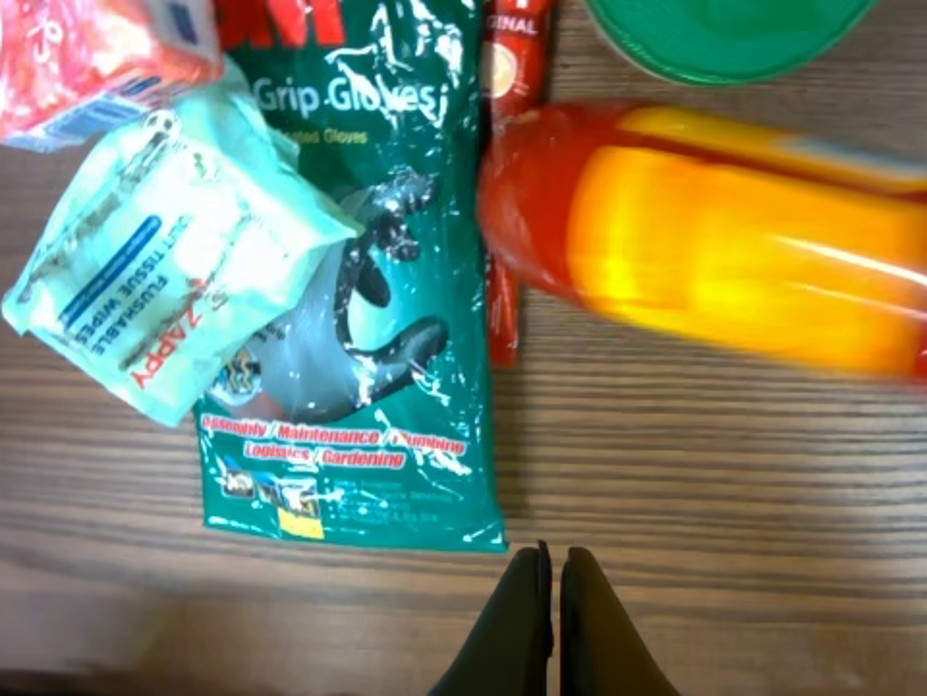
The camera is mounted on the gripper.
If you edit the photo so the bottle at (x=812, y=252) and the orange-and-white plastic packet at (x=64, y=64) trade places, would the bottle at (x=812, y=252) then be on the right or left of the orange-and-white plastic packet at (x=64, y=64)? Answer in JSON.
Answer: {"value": "left"}
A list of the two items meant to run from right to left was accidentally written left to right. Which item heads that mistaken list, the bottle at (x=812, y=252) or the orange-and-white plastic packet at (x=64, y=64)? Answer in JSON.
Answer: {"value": "the orange-and-white plastic packet"}
